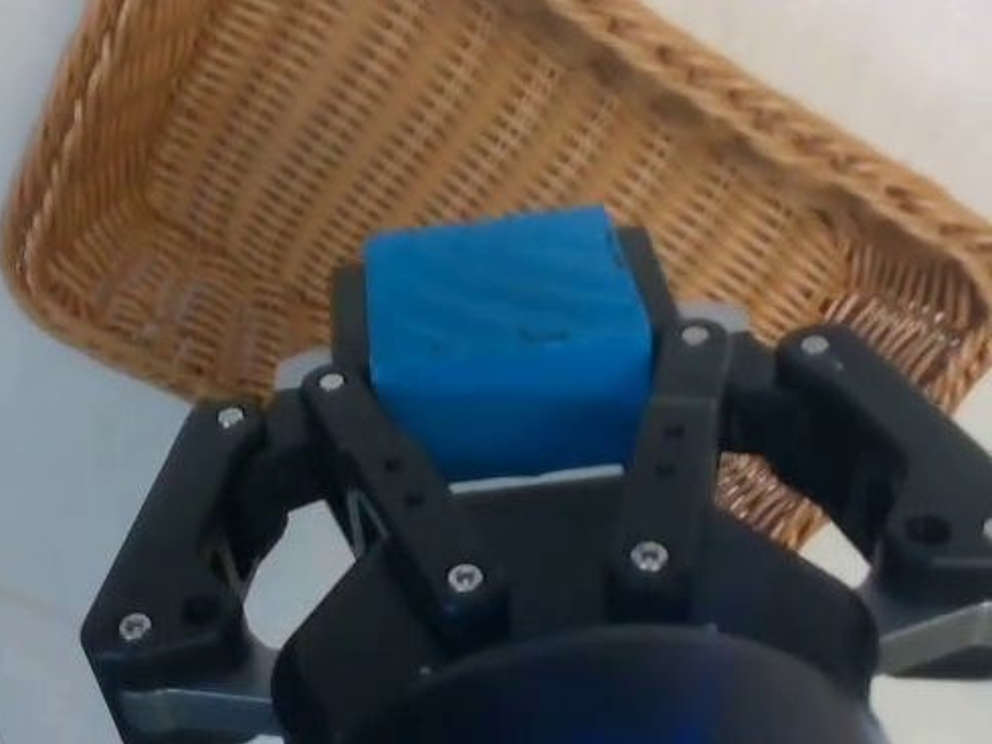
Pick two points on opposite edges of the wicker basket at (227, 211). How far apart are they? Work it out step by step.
Actual size ~ 27.7 cm
Edge pixels: (18, 176), (943, 193)
Apparent size = sqrt((943 - 18)**2 + (193 - 176)**2) = 925 px
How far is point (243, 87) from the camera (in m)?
0.410
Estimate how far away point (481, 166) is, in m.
0.419
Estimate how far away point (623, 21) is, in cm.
34.1
